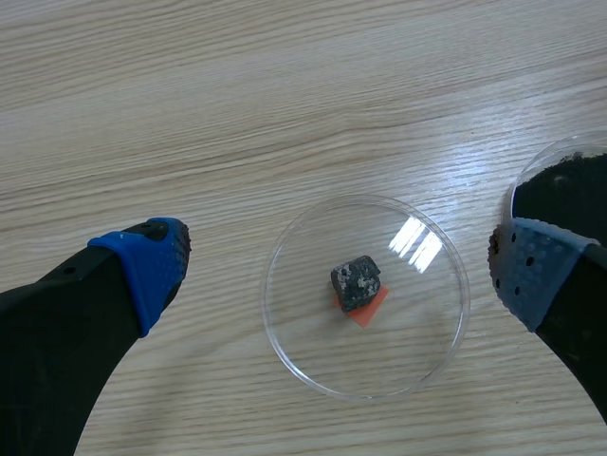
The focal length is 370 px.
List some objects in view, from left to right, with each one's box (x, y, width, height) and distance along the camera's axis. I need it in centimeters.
- clear petri dish: [261, 196, 208, 206], 16.8 cm
- black rock: [331, 256, 49, 57], 16.2 cm
- orange paper square: [334, 286, 55, 42], 17.2 cm
- clear petri dish: [502, 131, 105, 90], 18.4 cm
- black powder: [512, 153, 95, 93], 17.5 cm

